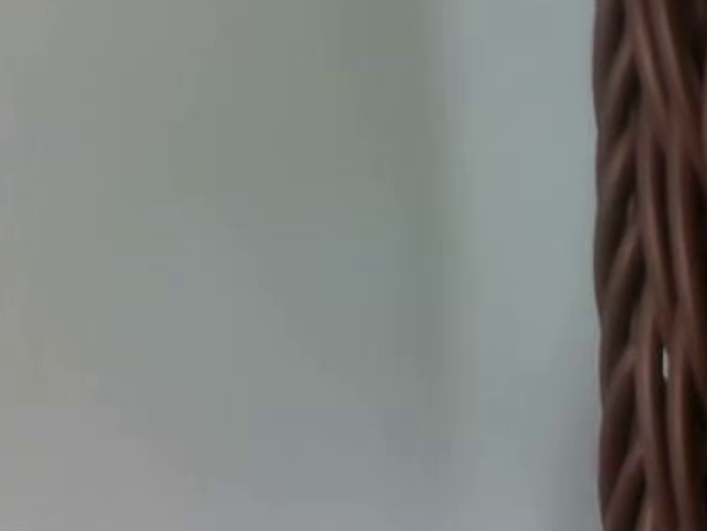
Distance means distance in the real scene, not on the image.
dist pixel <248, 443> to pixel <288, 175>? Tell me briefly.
I'd say 2.9 inches.
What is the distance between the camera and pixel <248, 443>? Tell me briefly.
Depth: 13.6 inches.
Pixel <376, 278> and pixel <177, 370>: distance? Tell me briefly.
About 2.6 inches.
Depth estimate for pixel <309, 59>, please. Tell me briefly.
Roughly 13.8 inches.
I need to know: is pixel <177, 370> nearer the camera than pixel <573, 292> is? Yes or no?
Yes.
